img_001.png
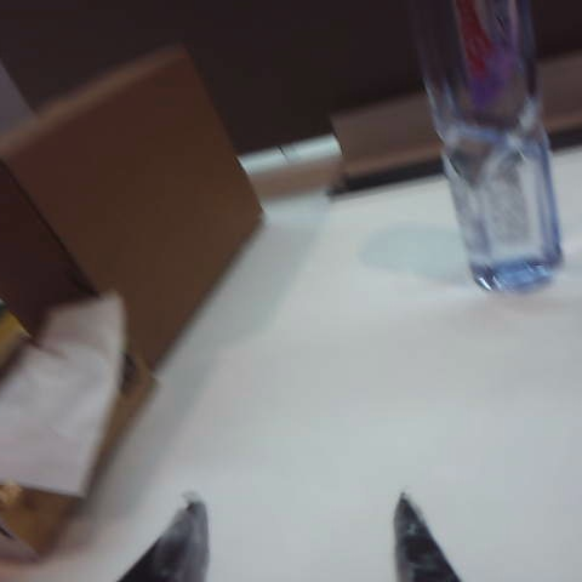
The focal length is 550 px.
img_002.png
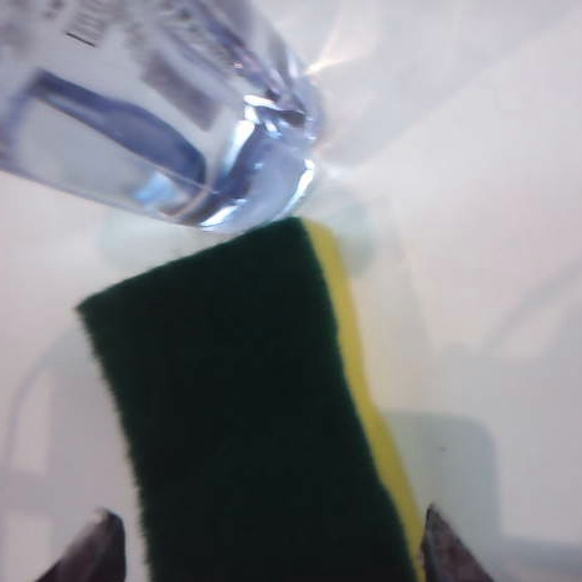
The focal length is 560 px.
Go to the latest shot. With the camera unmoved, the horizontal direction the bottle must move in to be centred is right.
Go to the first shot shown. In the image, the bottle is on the right.
